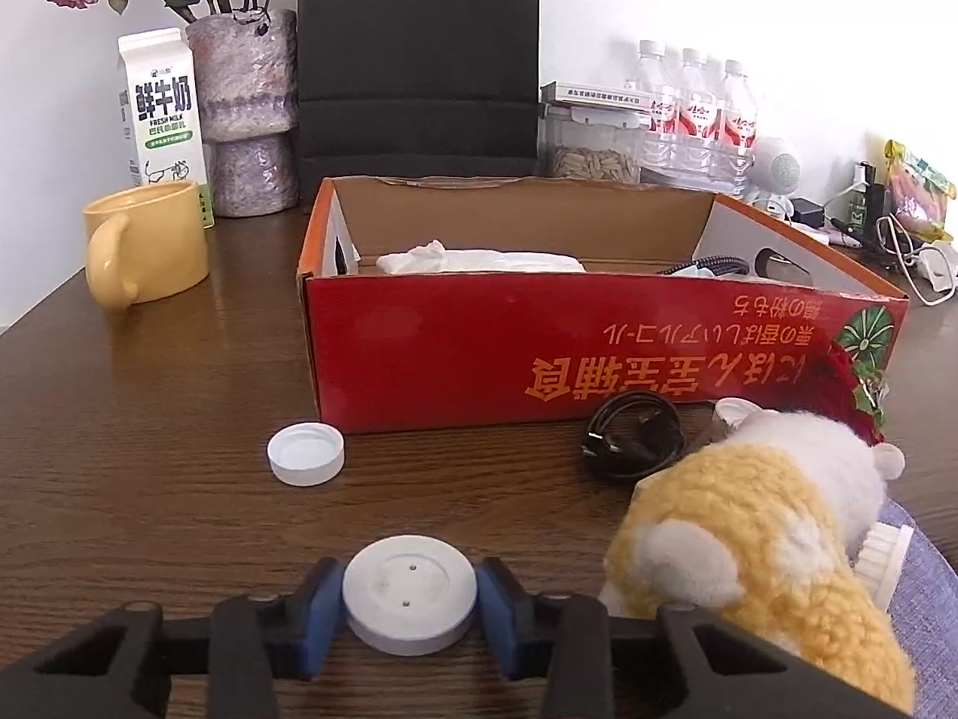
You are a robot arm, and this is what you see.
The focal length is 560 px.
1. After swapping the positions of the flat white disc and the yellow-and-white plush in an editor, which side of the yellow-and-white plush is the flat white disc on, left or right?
Right
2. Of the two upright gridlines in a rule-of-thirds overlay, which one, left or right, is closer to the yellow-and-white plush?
Right
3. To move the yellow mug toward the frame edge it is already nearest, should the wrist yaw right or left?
Right
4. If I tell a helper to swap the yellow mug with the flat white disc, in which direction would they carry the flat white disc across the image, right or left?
Left
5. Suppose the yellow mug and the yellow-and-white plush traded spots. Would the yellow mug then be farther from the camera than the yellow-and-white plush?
No
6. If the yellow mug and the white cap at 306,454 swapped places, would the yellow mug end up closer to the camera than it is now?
Yes
